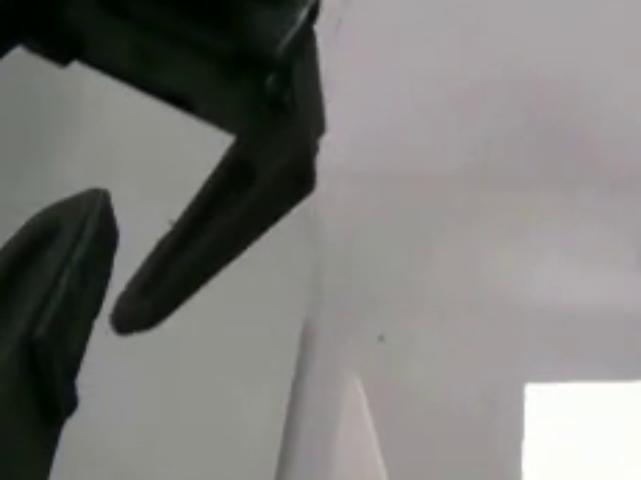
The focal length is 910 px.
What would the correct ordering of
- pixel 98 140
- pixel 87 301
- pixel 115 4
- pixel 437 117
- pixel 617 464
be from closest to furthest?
1. pixel 87 301
2. pixel 115 4
3. pixel 98 140
4. pixel 617 464
5. pixel 437 117

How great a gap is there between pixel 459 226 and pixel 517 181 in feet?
0.283

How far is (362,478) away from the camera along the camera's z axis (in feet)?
2.814

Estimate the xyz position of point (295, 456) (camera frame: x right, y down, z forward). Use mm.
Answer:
(-24, 212, 884)

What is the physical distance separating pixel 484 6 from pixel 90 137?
83.0 centimetres

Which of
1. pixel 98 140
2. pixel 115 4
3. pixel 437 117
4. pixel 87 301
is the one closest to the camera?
pixel 87 301

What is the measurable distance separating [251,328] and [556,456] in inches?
12.98

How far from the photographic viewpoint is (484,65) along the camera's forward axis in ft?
3.664

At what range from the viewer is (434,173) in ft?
3.412

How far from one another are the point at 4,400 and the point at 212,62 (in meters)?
0.189

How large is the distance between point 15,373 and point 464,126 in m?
0.999

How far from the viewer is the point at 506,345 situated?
900 millimetres

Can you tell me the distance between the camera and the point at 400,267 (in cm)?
97.7

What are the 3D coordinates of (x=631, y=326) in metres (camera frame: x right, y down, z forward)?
(0.311, 0.086, 0.880)

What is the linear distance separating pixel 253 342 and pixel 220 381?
7.3 cm

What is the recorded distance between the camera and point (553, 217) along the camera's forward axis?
3.181 feet

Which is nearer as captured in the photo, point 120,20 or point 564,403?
point 120,20

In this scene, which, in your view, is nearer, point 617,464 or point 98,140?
point 98,140

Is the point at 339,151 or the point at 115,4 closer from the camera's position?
the point at 115,4

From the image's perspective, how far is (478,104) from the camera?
42.56 inches

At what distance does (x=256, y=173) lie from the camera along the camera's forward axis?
0.260m

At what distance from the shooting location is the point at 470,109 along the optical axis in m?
1.081

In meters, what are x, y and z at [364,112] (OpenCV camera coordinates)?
(0.055, -0.156, 1.117)
